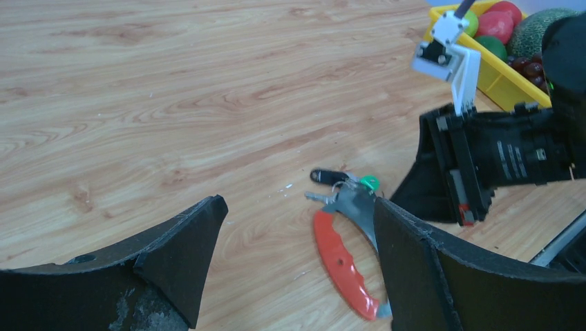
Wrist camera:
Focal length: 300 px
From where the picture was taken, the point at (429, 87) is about 20.3 inches away.
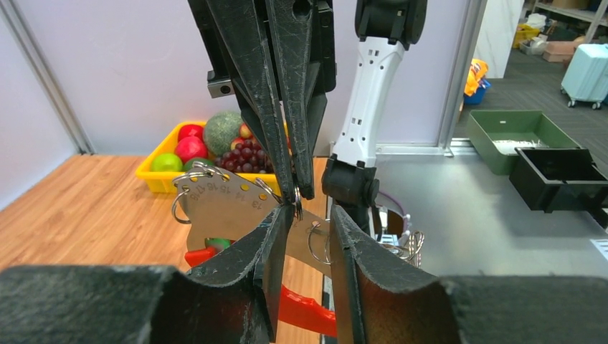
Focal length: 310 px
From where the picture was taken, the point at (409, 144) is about 32.4 inches away.
